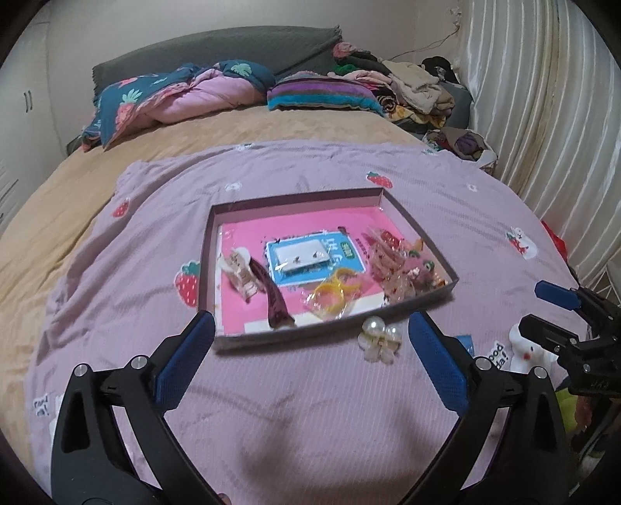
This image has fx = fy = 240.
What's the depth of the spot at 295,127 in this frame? 80.2 centimetres
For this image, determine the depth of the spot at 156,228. 33.8 centimetres
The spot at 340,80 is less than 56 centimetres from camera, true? No
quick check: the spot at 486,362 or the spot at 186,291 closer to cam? The spot at 486,362
